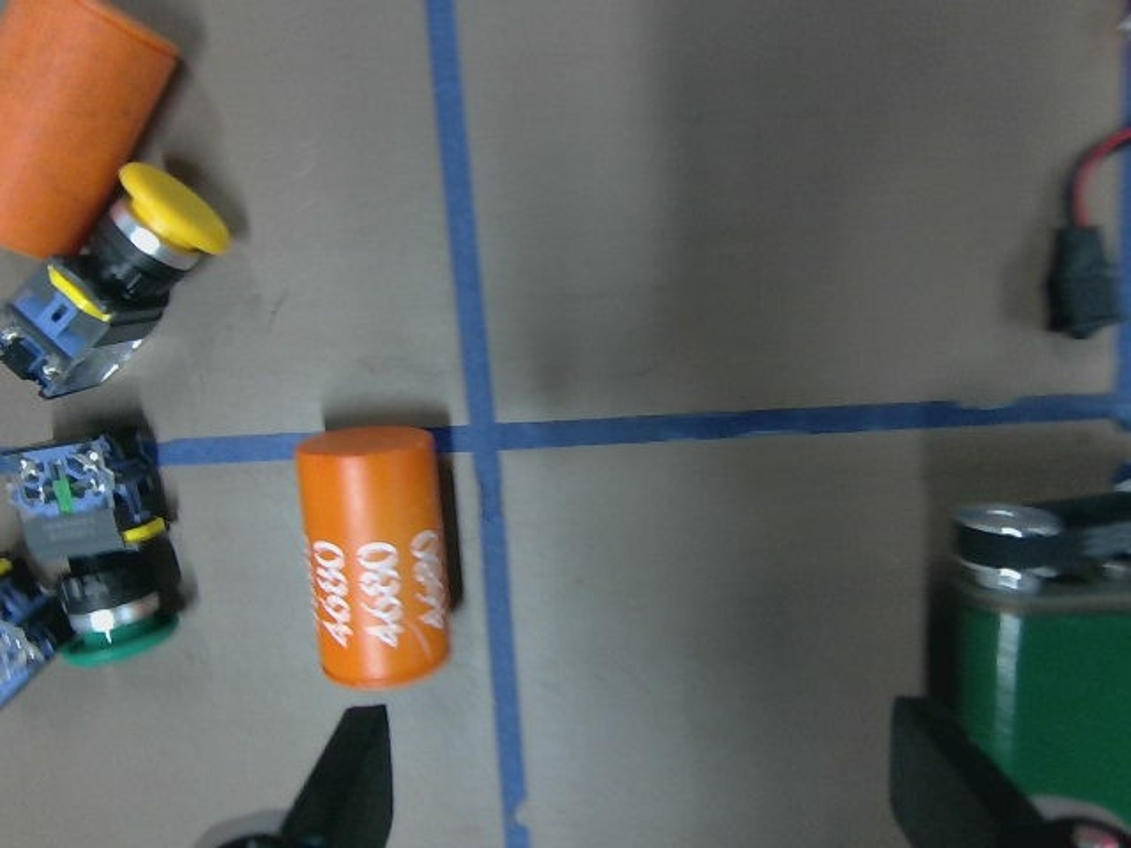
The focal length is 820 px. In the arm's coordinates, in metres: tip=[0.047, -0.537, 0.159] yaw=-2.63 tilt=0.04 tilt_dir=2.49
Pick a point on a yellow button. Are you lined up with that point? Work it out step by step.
Yellow button: pixel (163, 202)
Spot straight below the gripper: (599, 518)
Gap right in the image ≈ -0.139 m
Gap up in the image ≈ 0.115 m
Image right, in the arm's axes = (cos(yaw), sin(yaw)) = (cos(-2.63), sin(-2.63)) = (-0.872, -0.490)
Image up, in the arm's axes = (-sin(yaw), cos(yaw)) = (0.490, -0.872)
Move = gap right × image right + gap up × image up = -0.139 × (-0.872, -0.490) + 0.115 × (0.490, -0.872) = (0.178, -0.032) m
Goal = tip + move = (0.047, -0.537) + (0.178, -0.032) = (0.225, -0.569) m
Length of the move = √(0.178² + (-0.032)²) = 0.181 m
Lined up (within 0.02 m)? 0.181 ≥ 0.02, so no
